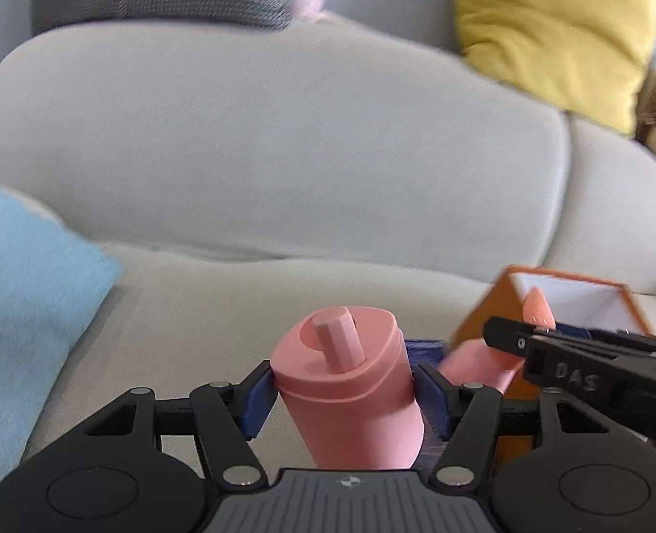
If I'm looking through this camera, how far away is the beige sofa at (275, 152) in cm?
40.8 centimetres
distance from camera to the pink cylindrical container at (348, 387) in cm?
11.6 centimetres
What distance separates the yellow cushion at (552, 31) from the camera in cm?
39.5 centimetres
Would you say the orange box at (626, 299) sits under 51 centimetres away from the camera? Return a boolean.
true
